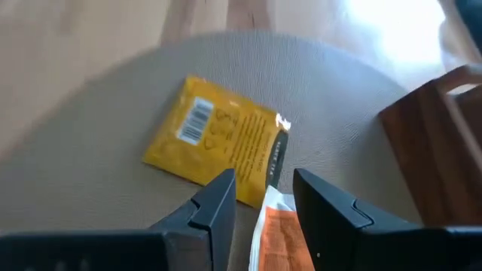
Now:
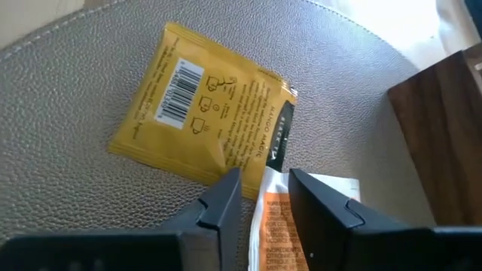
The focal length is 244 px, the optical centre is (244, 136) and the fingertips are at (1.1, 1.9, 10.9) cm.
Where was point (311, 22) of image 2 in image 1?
[309, 61]
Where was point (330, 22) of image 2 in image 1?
[326, 60]
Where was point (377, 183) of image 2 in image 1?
[369, 195]
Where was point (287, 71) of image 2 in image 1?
[283, 106]
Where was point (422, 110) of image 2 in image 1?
[408, 130]
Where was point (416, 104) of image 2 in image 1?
[404, 123]
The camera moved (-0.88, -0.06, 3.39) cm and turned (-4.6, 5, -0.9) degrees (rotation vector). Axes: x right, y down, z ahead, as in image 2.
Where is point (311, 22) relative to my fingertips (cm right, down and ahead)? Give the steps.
Match in image 1: (309, 61)
Lens distortion: small
Corrected for the turn = (309, 61) rotated by (4.6, -5, 0.9) degrees = (289, 42)
Parallax in x = 289 - 311 = -22 px
Pixels from centre = 289 - 244 = 45 px
Depth = (focal length * move right - pixels from centre * move ahead) / parallax = (244 * (-0.88) - 45 * 3.39) / (-22) = (-214.72 - 152.55) / (-22) = -367.27 / (-22) = 16.7 cm
Right of the camera = (x - centre x) * depth / focal length = (311 - 244) * 16.7 / 244 = 4.6 cm
Down from the camera = (y - centre y) * depth / focal length = (22 - 136) * 16.7 / 244 = -7.8 cm
Offset = (right, down, depth) - fingertips = (4.6, -7.8, 16.7) - (1.1, 1.9, 10.9) = (3.5, -9.7, 5.8) cm
Would the fingertips close on that exact spot? no
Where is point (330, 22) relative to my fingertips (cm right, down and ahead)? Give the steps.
Match in image 1: (326, 60)
Lens distortion: small
Corrected for the turn = (326, 60) rotated by (4.6, -5, 0.9) degrees = (306, 41)
Parallax in x = 306 - 330 = -24 px
Pixels from centre = 306 - 244 = 62 px
Depth = (focal length * move right - pixels from centre * move ahead) / parallax = (244 * (-0.88) - 62 * 3.39) / (-24) = (-214.72 - 210.18) / (-24) = -424.9 / (-24) = 17.7 cm
Right of the camera = (x - centre x) * depth / focal length = (330 - 244) * 17.7 / 244 = 6.2 cm
Down from the camera = (y - centre y) * depth / focal length = (22 - 136) * 17.7 / 244 = -8.3 cm
Offset = (right, down, depth) - fingertips = (6.2, -8.3, 17.7) - (1.1, 1.9, 10.9) = (5.1, -10.2, 6.8) cm
Would the fingertips close on that exact spot? no
